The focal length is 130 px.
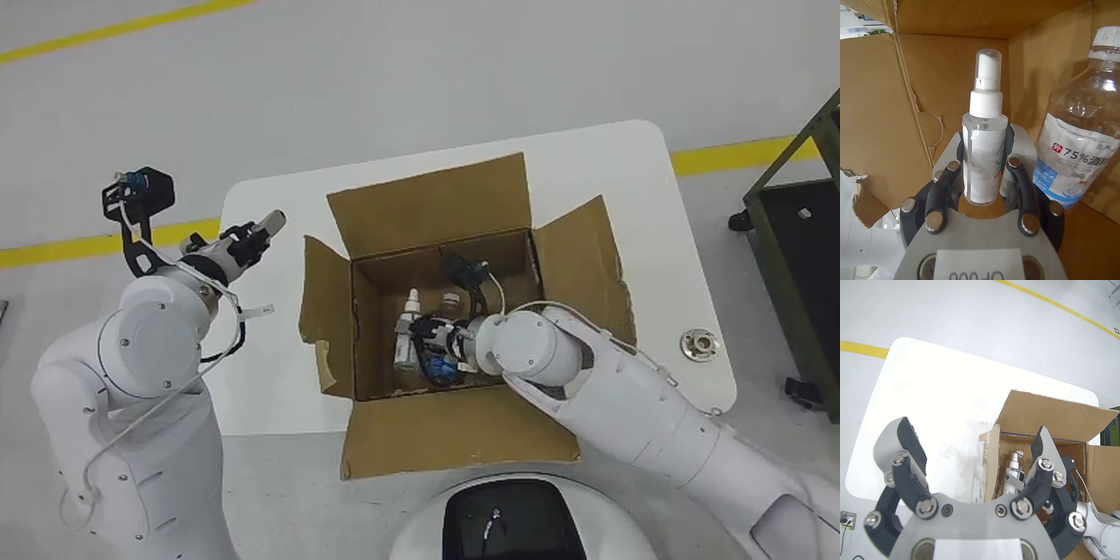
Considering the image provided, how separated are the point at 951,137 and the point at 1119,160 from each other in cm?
19.3

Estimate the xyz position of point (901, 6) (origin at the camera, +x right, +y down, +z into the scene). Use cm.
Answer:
(-6.3, -10.8, 9.1)

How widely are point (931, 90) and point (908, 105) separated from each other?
0.106 ft

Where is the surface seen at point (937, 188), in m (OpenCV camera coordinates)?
(-0.025, 0.028, 0.074)

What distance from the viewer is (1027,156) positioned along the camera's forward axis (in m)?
0.10

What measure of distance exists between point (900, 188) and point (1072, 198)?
21.6cm

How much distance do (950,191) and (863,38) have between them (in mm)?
167

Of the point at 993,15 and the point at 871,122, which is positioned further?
the point at 871,122

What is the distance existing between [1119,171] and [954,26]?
0.23m

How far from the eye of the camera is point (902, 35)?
12.9 cm

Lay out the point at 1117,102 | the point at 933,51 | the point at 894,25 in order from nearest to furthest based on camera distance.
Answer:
the point at 1117,102 → the point at 894,25 → the point at 933,51

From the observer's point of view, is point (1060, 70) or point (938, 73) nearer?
point (1060, 70)

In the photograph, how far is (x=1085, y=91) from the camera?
0.08m

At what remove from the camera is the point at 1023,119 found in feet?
0.66

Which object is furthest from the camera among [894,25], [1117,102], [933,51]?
[933,51]

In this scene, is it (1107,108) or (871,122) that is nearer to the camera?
(1107,108)

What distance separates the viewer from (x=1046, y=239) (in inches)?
1.97

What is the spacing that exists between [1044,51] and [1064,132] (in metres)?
0.11

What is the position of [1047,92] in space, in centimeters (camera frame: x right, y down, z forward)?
(8.2, -5.7, 14.9)

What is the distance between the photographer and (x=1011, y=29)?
0.494 ft

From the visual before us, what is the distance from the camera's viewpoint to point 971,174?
0.12 m

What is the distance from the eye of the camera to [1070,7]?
3.80 inches

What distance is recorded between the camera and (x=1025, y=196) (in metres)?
0.07
